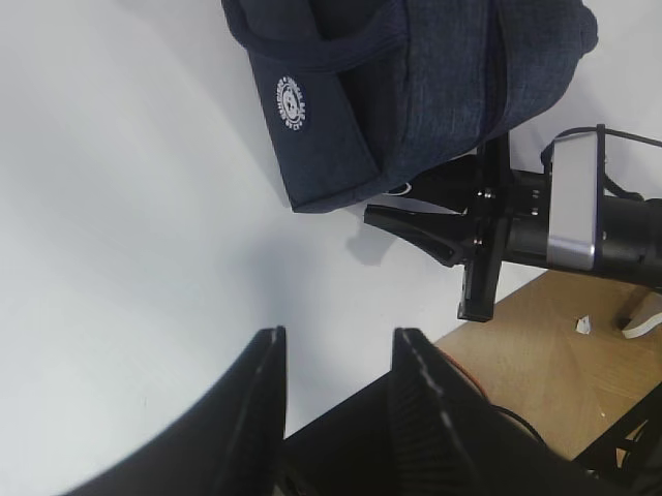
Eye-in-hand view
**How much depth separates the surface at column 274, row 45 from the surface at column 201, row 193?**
around 103 mm

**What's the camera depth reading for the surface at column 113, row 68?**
around 356 mm

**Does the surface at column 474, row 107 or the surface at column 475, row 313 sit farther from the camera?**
the surface at column 475, row 313

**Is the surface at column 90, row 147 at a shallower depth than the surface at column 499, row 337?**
yes

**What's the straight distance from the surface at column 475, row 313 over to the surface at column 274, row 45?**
around 181 mm

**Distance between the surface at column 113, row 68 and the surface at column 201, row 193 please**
around 104 mm

